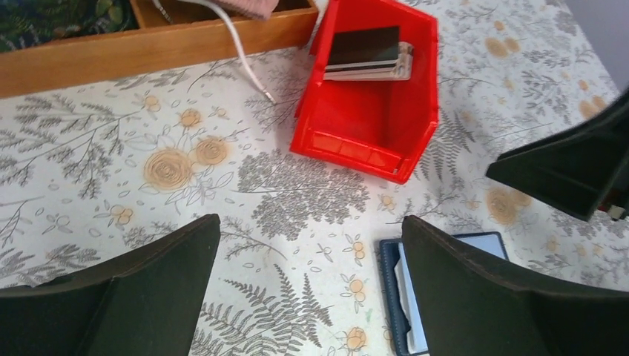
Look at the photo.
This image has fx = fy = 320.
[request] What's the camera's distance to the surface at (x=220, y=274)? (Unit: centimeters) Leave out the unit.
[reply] 26.2
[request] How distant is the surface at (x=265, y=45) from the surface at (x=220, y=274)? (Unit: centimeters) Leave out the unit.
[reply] 23.9
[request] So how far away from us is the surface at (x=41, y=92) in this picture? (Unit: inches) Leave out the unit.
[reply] 10.6
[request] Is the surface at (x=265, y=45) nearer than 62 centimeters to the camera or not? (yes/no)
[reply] yes
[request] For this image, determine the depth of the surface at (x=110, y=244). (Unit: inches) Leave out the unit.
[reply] 9.7
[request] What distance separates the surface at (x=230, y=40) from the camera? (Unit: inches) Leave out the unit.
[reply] 12.3
